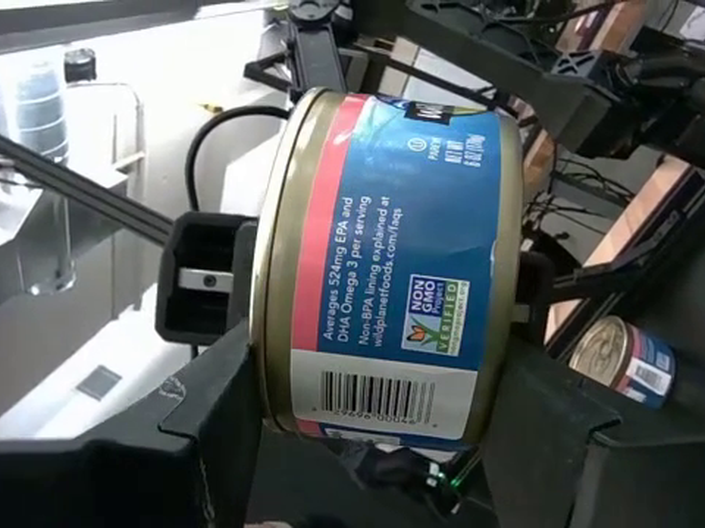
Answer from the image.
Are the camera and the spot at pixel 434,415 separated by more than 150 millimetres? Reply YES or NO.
NO

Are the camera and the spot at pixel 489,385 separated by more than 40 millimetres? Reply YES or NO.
YES

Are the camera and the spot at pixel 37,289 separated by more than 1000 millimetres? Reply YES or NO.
YES

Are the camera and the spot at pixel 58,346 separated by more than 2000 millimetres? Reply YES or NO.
YES

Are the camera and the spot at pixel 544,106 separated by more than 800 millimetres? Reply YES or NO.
NO

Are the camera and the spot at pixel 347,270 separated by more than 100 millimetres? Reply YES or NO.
NO

